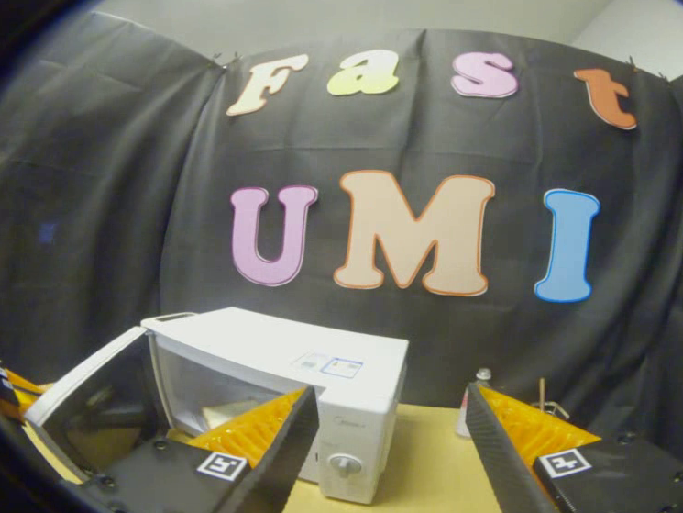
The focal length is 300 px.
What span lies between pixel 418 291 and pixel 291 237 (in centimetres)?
37.0

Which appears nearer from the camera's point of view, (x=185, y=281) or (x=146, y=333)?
(x=146, y=333)

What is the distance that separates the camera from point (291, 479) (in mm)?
85

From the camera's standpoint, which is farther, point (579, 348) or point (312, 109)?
point (312, 109)

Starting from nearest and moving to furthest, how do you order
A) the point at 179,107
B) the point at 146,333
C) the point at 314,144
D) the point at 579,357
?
the point at 146,333
the point at 579,357
the point at 314,144
the point at 179,107

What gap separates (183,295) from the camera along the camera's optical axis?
934 millimetres

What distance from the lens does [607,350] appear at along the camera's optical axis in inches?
19.61

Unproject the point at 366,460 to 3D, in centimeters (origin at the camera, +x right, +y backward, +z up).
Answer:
(1.6, -27.1, -27.2)

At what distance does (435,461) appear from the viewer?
41.5cm

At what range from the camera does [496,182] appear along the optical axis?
2.041 feet

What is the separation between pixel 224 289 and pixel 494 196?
818mm

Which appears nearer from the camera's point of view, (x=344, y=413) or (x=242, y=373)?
(x=344, y=413)

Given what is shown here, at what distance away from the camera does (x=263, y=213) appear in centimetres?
82.7

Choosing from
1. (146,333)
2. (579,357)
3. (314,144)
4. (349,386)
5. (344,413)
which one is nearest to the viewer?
(344,413)

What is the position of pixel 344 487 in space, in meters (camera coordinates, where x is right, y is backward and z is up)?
(-0.016, -0.279, -0.347)

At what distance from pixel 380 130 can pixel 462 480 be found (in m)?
0.929

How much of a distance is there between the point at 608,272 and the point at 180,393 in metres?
1.004

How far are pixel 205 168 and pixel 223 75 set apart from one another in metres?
0.538

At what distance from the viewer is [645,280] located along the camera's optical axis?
1.496ft

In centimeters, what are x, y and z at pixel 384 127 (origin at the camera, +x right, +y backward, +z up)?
(10.4, -72.7, 40.0)

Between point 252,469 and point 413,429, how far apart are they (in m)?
0.617

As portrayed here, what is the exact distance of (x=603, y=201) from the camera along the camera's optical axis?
0.515m

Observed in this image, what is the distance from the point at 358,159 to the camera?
0.745 metres
